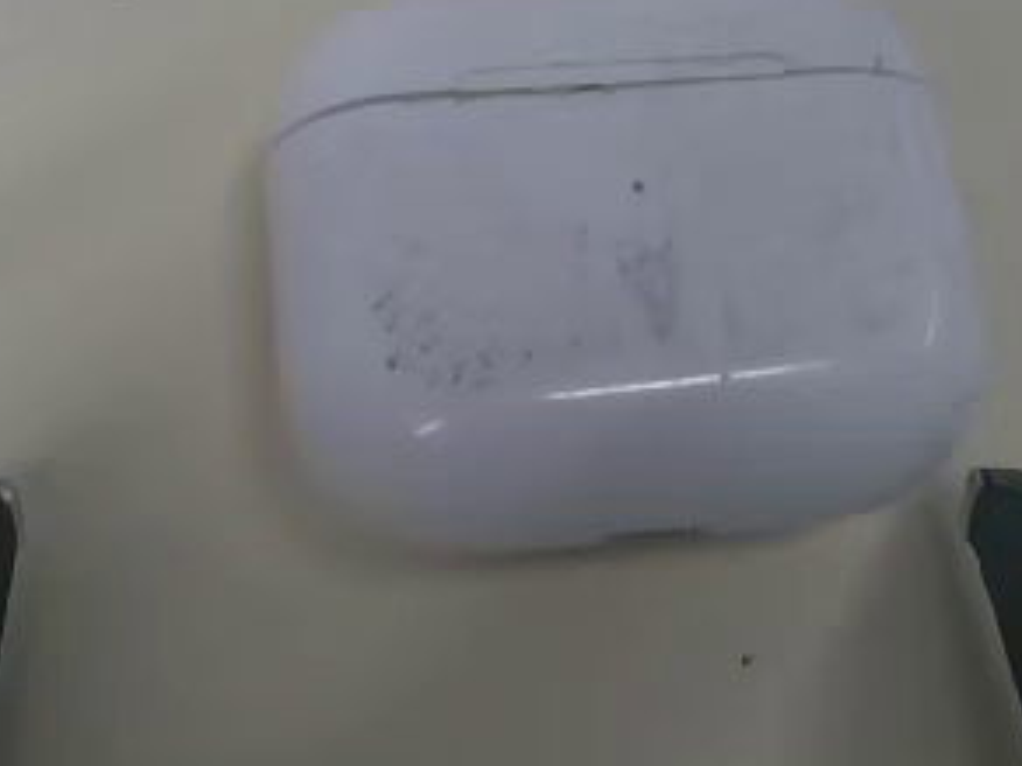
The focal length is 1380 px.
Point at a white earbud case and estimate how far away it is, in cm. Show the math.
Location: (610, 299)
Opposite edges: (266, 286), (968, 237)
Span in pixels = sqrt((968 - 266)**2 + (286 - 237)**2) = 704 px
Actual span ~ 4.7 cm
Depth = focal length * actual span / span in pixels = 1380 * 4.7 / 704 = 9.2 cm
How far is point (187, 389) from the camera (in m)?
0.108
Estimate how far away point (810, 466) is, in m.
0.090
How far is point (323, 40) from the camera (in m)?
0.101
